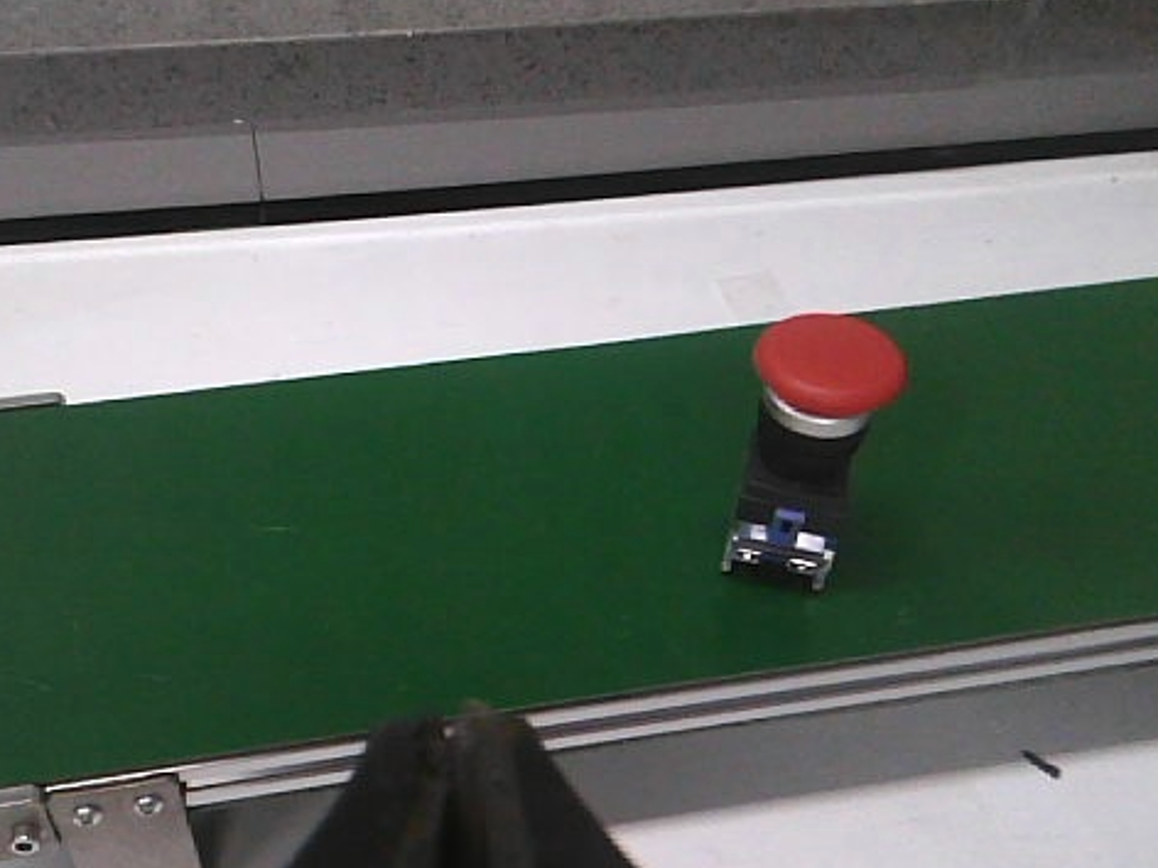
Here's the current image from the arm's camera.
(1) Determine the distance from the red button at [830, 366] to the green conveyor belt at [50, 594]. A rough figure will do. Answer in a sentence.
Solution: It comes to 9 inches.
(2) Before I pick it up, is the red button wider than 3 inches? True or false?
Solution: false
(3) What is the depth value of the green conveyor belt? A rough figure will do. Tell me briefly.
Solution: Approximately 14 inches.
